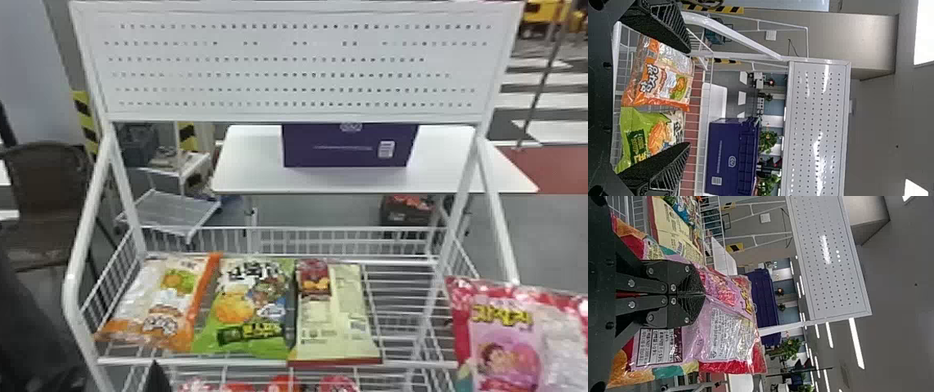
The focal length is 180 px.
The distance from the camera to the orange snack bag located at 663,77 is 39 cm.
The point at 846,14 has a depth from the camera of 215 cm.
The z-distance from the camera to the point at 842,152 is 54 cm.
